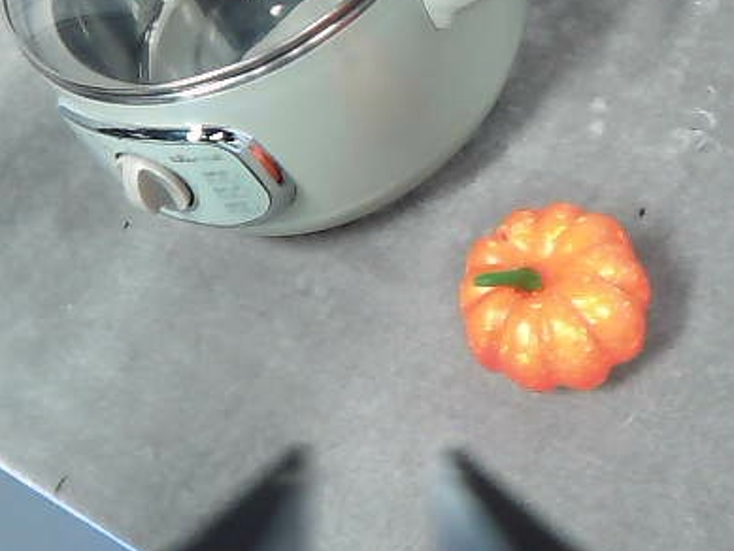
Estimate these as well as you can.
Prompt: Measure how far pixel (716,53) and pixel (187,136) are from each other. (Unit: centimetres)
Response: 26.6

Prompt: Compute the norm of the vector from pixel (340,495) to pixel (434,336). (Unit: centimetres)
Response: 8.9

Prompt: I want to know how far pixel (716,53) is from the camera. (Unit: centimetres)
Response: 43.3

